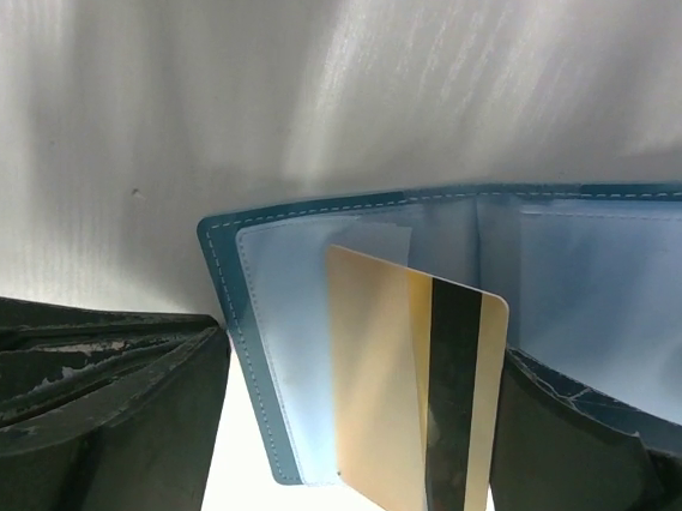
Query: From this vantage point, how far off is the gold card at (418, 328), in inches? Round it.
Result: Roughly 5 inches.
